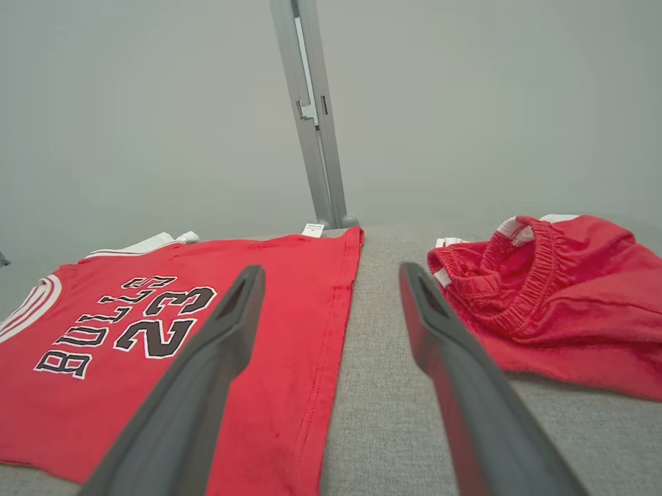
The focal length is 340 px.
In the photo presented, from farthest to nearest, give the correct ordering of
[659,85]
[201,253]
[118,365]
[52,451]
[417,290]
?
1. [659,85]
2. [201,253]
3. [118,365]
4. [52,451]
5. [417,290]

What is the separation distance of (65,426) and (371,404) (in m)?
0.221

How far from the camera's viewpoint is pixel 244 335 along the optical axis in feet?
0.263

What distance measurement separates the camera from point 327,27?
0.581 metres

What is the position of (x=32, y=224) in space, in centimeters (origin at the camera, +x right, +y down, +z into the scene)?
(-79.2, -6.3, 85.5)

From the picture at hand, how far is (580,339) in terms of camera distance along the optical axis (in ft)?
0.701

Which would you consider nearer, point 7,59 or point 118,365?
point 118,365

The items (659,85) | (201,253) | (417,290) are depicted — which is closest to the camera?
(417,290)

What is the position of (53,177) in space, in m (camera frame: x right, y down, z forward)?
(-0.667, -0.170, 0.777)

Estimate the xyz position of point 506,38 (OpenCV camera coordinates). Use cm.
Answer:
(29.0, -34.6, 55.9)

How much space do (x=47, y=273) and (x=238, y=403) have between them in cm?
44.1

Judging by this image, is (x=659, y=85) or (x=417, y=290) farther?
(x=659, y=85)

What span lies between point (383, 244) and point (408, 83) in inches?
14.70

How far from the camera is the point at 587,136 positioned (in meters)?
0.617

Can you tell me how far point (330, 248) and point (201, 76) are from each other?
1.555ft

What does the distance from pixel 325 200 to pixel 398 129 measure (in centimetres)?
20.7

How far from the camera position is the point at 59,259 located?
525 mm

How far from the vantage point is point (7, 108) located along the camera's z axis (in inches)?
27.54

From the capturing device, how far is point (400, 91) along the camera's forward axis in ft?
2.030

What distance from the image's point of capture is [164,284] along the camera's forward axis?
0.382 m

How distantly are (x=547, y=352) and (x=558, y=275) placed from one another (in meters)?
0.059

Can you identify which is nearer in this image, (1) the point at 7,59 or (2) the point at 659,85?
(2) the point at 659,85

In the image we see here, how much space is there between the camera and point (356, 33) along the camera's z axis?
22.86 inches
